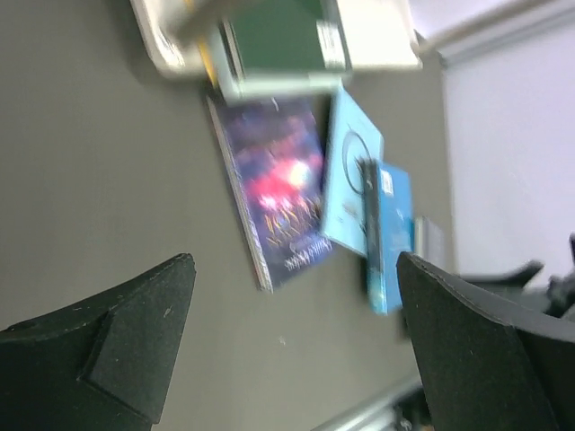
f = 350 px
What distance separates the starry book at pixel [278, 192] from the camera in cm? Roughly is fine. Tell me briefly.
40 cm from the camera.
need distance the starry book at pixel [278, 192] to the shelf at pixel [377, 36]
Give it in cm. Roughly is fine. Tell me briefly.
Just about 29 cm.
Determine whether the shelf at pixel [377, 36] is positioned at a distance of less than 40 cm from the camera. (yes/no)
No.
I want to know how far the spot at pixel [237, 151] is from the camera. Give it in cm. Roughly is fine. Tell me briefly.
Estimated at 37 cm.
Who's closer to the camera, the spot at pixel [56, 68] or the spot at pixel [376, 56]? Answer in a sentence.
The nearer one is the spot at pixel [56, 68].
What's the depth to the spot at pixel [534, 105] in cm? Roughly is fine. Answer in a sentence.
I'd say 80 cm.
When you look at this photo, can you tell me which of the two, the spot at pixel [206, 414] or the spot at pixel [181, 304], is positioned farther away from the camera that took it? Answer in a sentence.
The spot at pixel [206, 414] is deeper.
